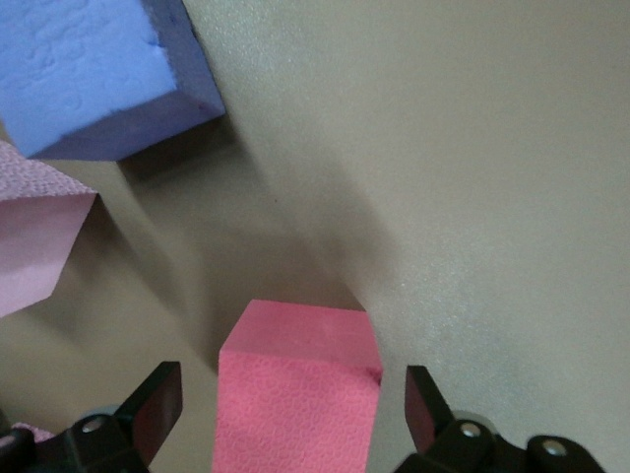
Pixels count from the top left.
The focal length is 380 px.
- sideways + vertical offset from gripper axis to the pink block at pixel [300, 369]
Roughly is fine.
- right 0 centimetres, up 2 centimetres
